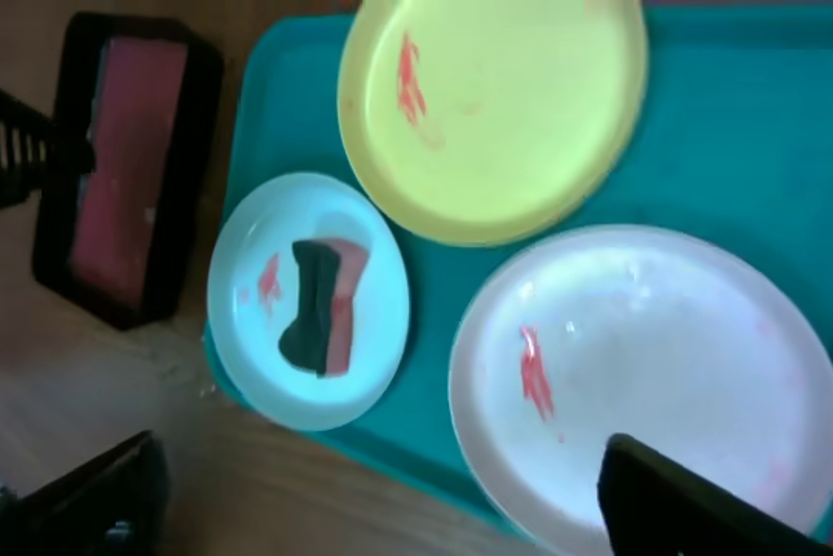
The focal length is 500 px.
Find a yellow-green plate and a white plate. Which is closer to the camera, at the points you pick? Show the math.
Yellow-green plate: at (491, 85), depth ≈ 30.5 cm
White plate: at (687, 362), depth ≈ 25.9 cm
Comparison: 25.9 < 30.5
Answer: white plate
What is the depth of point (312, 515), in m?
0.390
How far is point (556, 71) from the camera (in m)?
0.281
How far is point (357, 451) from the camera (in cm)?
35.3
